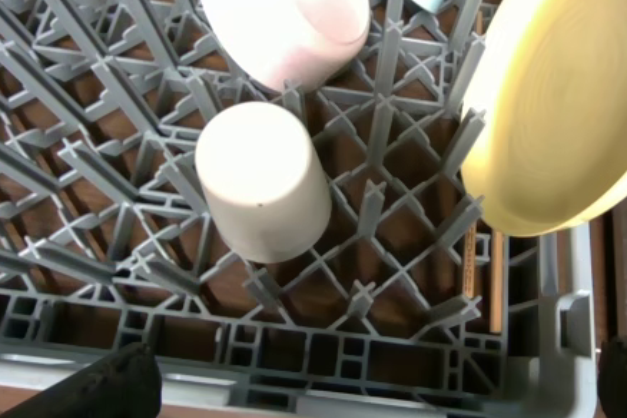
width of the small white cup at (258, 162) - 5.7 cm.
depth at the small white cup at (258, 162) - 22.5 cm.
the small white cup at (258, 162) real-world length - 9.1 cm.
